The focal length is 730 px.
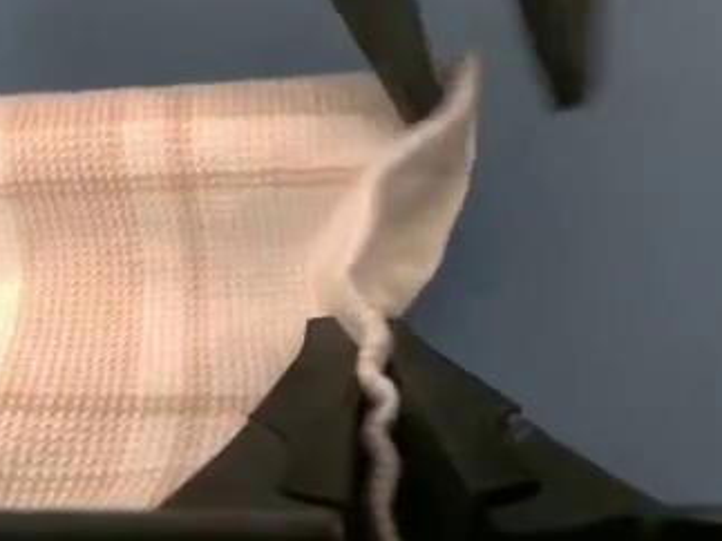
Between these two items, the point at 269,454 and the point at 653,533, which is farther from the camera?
the point at 269,454

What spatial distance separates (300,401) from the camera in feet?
0.26

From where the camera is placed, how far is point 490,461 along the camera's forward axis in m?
0.07

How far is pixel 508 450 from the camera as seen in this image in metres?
0.07

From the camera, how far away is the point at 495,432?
0.240ft

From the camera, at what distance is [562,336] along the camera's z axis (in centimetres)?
12.8

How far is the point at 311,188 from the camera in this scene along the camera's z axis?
13.5 centimetres

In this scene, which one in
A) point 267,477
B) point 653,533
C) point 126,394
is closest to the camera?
point 653,533

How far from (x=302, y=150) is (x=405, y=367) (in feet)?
0.19

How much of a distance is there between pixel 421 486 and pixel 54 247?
9.0cm

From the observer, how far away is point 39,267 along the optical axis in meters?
0.14

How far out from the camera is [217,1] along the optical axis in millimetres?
165

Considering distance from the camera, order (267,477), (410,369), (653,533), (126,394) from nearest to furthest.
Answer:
(653,533) < (267,477) < (410,369) < (126,394)

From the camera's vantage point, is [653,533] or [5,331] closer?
[653,533]

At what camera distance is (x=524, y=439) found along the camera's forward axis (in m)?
0.07

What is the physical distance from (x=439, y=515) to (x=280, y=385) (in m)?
0.02

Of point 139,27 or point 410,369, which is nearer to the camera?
point 410,369

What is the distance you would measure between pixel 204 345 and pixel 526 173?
0.230ft

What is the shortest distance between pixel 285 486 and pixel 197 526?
0.089ft

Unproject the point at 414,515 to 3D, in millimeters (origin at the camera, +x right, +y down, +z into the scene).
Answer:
(6, 27, 82)

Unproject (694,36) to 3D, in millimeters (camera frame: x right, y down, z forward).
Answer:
(70, -50, 159)

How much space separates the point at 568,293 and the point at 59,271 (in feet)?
0.31

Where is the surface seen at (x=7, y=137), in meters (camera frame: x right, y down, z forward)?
(-0.068, -0.025, 0.132)
